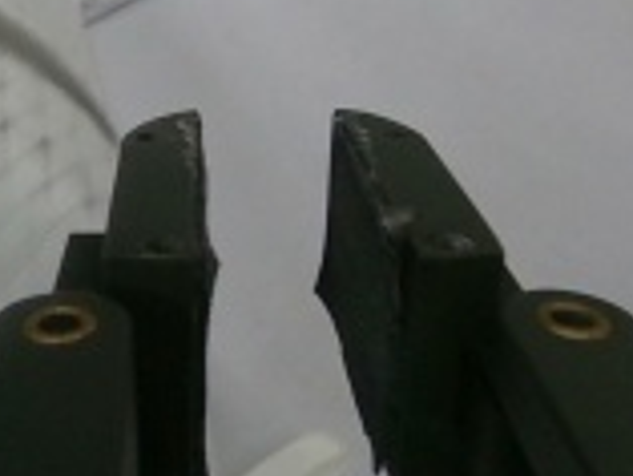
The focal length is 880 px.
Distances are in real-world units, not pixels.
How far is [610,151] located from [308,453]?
0.094 metres

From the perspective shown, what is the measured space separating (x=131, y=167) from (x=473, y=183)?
0.123 metres

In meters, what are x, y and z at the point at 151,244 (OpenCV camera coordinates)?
(-0.015, 0.000, 0.077)

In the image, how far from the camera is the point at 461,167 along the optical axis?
7.94 inches

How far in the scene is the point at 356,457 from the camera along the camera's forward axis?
0.574ft

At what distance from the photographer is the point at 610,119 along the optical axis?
205 millimetres

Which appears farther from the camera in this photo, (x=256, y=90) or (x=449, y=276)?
(x=256, y=90)

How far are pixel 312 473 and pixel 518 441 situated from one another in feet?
0.344

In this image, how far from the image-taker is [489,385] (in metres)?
0.079

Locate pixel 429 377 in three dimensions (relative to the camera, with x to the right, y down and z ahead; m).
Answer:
(0.010, 0.012, 0.083)

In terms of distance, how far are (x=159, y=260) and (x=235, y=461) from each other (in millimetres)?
108

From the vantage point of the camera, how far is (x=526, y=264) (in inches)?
7.52

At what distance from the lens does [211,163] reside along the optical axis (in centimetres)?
20.5

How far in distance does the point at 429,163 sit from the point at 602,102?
12.5cm

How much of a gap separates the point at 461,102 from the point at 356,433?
81 mm

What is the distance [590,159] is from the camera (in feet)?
0.659

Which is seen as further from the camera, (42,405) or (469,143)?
(469,143)

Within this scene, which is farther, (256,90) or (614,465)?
(256,90)

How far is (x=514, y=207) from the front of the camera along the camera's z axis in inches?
7.74

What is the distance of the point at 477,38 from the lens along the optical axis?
0.217 meters

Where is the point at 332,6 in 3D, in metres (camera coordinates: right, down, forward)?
(0.004, -0.060, 0.225)
